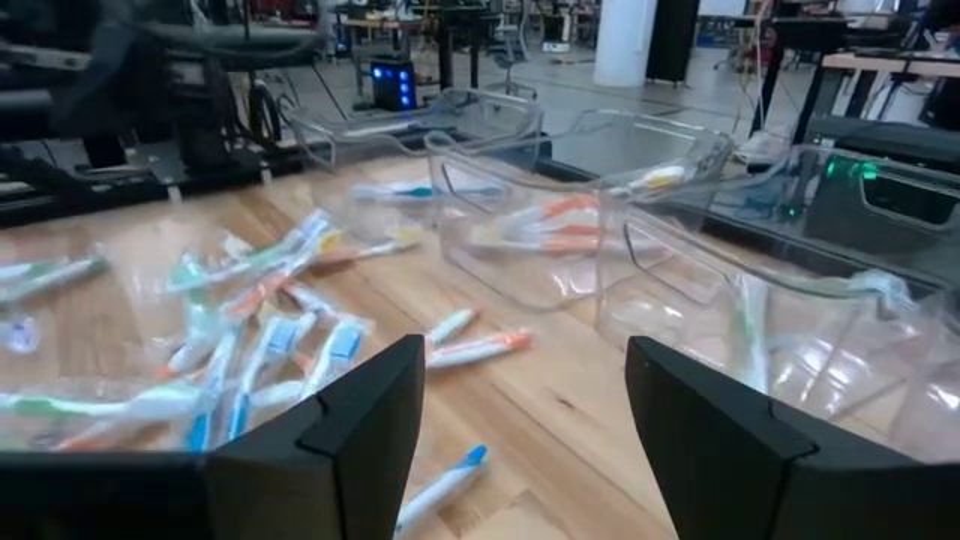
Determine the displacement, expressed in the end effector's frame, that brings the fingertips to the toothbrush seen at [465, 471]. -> 1.8 cm left, 11.9 cm down, 9.3 cm forward
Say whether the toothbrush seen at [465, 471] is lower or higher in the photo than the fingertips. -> lower
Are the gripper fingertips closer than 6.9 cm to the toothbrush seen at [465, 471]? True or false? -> false
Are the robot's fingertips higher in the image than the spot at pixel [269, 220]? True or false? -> false
